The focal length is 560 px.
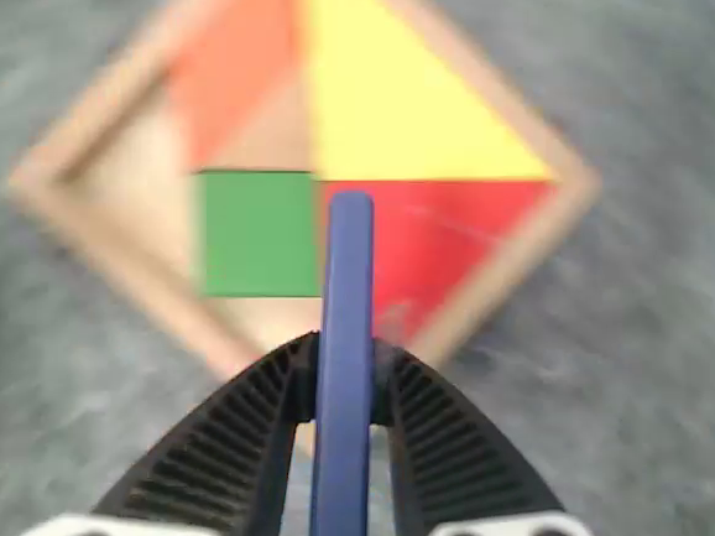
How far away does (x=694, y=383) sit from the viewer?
182 mm

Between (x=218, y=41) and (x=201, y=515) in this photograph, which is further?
(x=218, y=41)

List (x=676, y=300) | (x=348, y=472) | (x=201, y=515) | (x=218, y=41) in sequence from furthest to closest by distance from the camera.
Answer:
(x=676, y=300), (x=218, y=41), (x=348, y=472), (x=201, y=515)

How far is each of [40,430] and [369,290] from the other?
0.381 feet

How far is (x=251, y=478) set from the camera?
8.8 centimetres

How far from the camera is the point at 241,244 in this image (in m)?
0.166

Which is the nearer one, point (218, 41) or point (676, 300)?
point (218, 41)

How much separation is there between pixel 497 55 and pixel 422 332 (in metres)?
0.088

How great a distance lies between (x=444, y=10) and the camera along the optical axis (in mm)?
170

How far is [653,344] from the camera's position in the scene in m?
0.180

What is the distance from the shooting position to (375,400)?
11.6 cm

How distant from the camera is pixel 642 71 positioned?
0.175 m

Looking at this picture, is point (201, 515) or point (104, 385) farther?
point (104, 385)

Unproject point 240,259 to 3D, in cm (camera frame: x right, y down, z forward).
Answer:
(-3.5, -0.3, 16.6)

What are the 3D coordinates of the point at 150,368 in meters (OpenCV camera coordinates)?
(-0.062, 0.030, 0.170)

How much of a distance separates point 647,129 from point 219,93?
0.432 feet

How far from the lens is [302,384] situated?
0.372ft

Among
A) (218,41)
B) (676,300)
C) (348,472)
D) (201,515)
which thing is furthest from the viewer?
(676,300)

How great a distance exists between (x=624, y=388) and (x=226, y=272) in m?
0.130

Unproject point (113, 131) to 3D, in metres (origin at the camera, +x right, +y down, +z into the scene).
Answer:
(-0.071, -0.040, 0.164)

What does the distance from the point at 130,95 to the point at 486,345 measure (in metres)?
0.130

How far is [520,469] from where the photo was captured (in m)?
0.090

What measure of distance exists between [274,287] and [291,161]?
0.123ft
